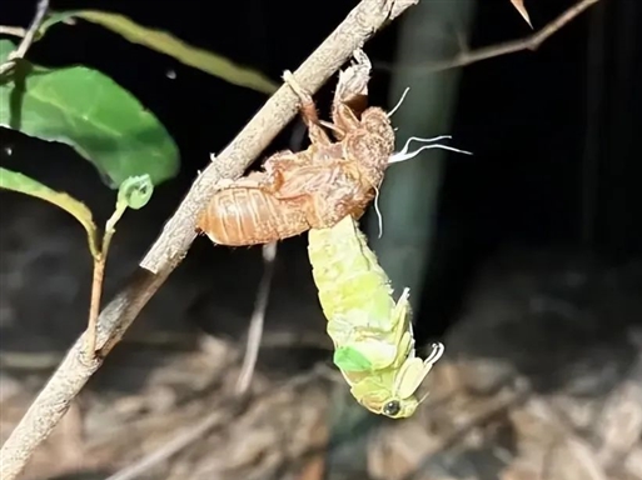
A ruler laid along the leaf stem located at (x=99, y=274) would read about 2.2 centimetres.
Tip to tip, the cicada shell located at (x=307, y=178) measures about 3.0 centimetres.
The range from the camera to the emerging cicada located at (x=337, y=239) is 22.6 centimetres.
